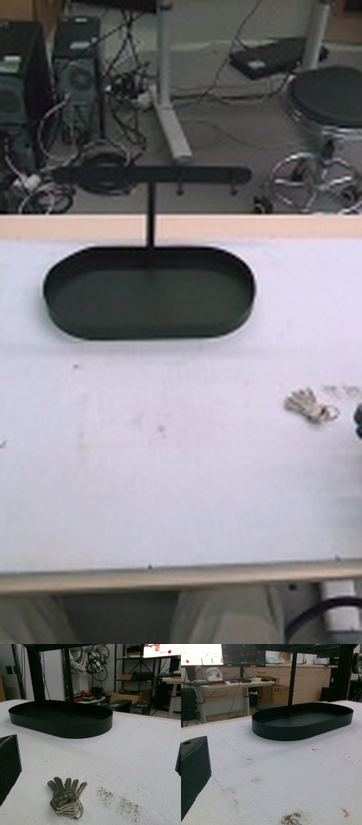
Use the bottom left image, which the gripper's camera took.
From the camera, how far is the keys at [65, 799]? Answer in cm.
Roughly 16.3 centimeters.
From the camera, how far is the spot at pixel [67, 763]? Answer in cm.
Depth: 24.4 centimeters.
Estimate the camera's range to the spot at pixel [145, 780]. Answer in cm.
The spot at pixel [145, 780] sits about 20.8 centimeters away.
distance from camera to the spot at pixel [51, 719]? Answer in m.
0.426 meters.
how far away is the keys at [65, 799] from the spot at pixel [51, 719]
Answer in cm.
My estimate is 29.3 centimeters.
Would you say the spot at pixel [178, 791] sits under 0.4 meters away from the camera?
yes
